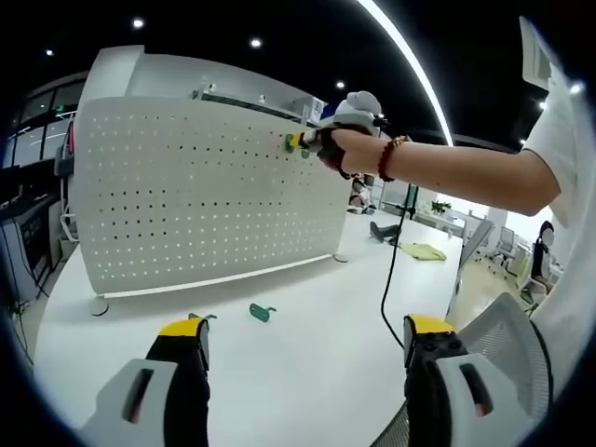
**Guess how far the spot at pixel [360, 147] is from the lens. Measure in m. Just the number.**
0.262

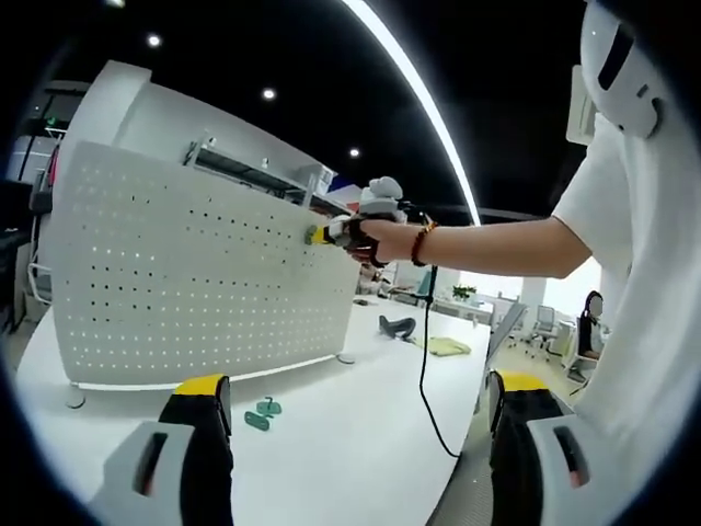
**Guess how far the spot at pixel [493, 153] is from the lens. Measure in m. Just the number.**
2.668

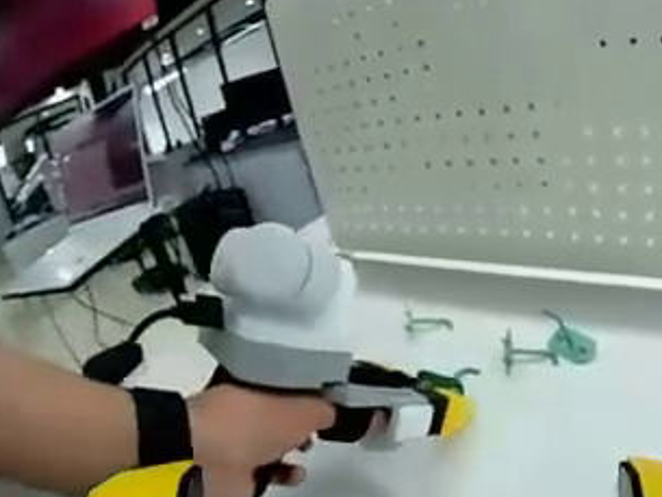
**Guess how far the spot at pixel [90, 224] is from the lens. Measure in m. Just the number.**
0.917

